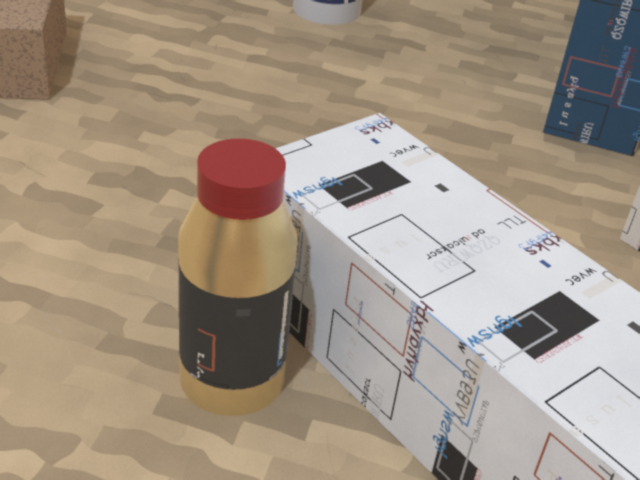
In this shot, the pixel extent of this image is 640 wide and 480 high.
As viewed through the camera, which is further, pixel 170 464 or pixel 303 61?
pixel 303 61

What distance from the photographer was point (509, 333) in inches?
12.17

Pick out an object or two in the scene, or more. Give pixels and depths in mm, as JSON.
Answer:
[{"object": "bottle", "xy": [236, 279], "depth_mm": 316}]

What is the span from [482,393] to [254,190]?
0.10 metres

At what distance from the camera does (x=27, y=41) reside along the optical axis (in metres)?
0.51

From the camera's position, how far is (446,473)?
1.110 ft

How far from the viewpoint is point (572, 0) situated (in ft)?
2.34

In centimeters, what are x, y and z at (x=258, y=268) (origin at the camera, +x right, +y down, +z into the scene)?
(-2.1, 1.0, 31.6)

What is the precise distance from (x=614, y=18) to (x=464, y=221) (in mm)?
208

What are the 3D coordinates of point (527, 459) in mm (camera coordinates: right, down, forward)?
(67, 71, 299)

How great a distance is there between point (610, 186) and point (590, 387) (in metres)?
0.24

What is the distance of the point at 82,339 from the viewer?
38.5 cm

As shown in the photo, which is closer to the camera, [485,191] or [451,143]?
[485,191]

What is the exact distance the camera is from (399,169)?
381 mm

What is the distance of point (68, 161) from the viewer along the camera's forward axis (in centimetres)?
48.4

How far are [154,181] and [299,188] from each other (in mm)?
137

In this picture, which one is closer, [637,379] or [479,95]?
[637,379]

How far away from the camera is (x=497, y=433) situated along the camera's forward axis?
0.31 metres
